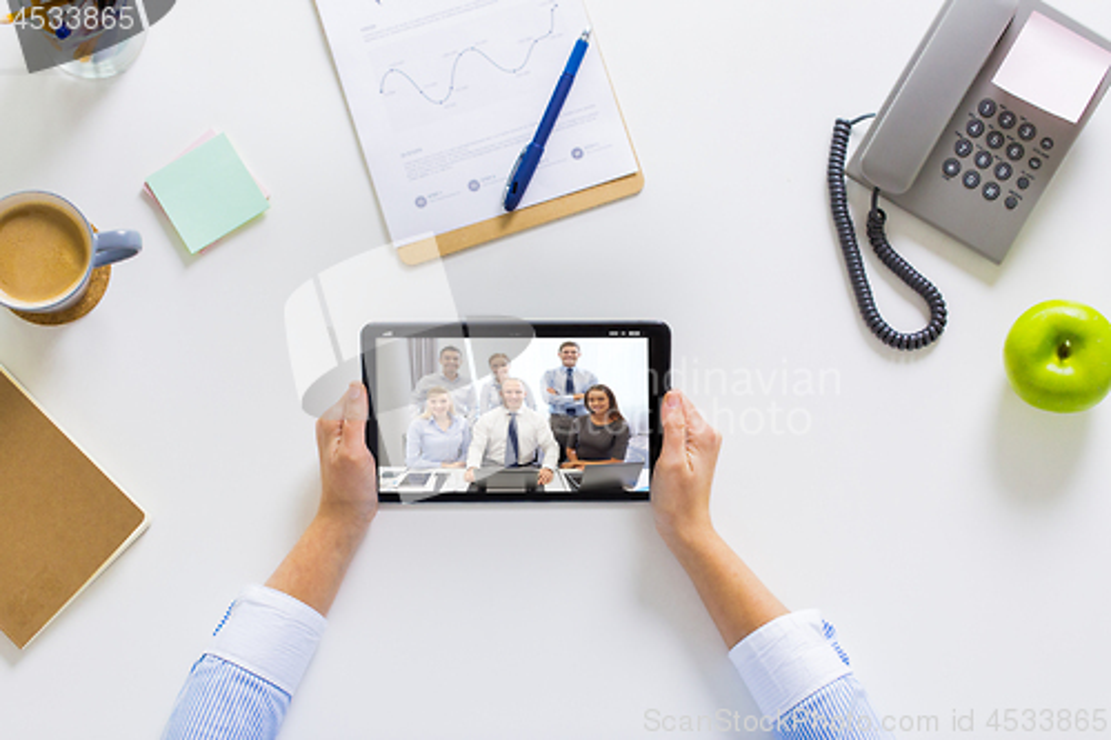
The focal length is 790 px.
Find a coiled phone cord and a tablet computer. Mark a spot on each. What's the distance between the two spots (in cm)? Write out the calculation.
Coiled phone cord: pixel (881, 252), depth: about 64.5 cm
Tablet computer: pixel (514, 405), depth: about 62.1 cm
Gap across the image: about 32.1 cm
Depth gap = 64.5 - 62.1 = 2.4 cm
Distance = sqrt(gap across the image^2 + depth gap^2) = sqrt(32.1^2 + 2.4^2) = 32.2 cm
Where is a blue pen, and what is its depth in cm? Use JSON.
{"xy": [543, 130], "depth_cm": 62.5}
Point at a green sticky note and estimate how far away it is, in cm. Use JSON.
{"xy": [207, 194], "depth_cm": 63.2}
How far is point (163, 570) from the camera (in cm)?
63.9
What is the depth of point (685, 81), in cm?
64.5
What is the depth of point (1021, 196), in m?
0.63
